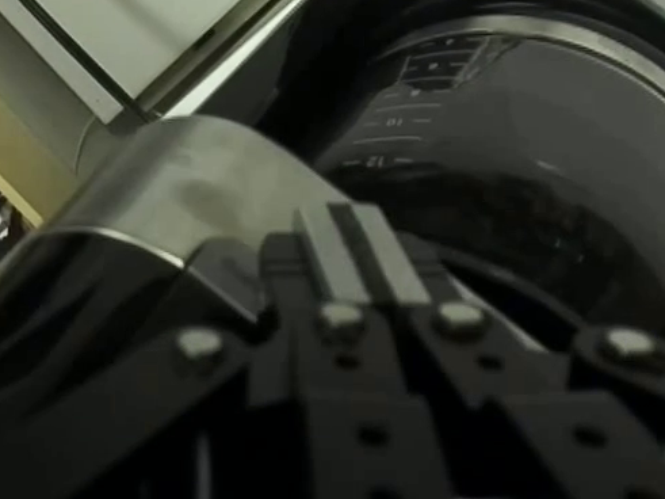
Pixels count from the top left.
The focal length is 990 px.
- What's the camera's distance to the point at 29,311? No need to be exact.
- Roughly 16 centimetres.
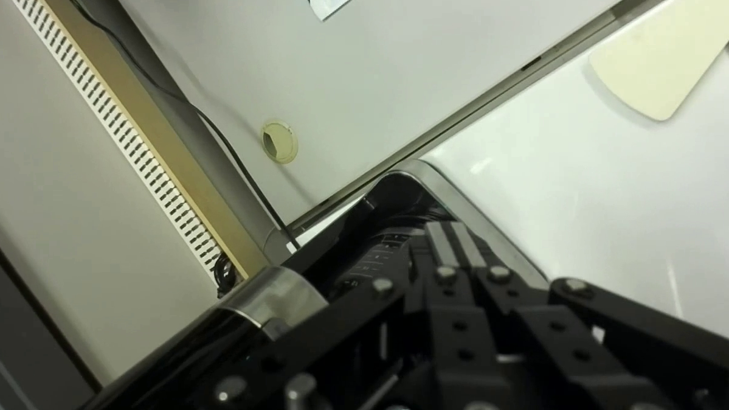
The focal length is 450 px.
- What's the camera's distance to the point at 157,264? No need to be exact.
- Roughly 63 centimetres.
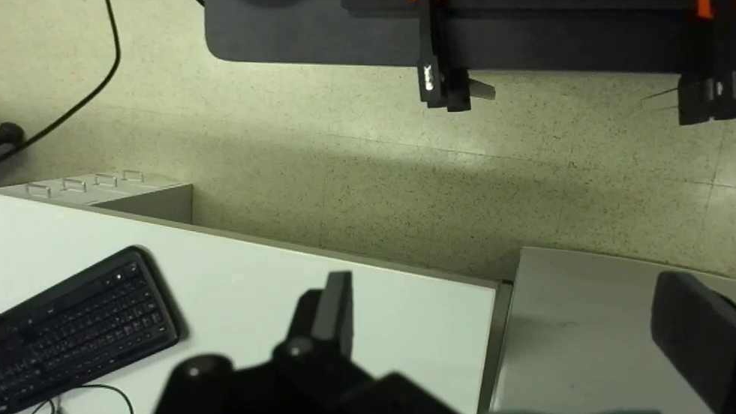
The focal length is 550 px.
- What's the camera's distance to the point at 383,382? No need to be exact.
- Roughly 10 centimetres.
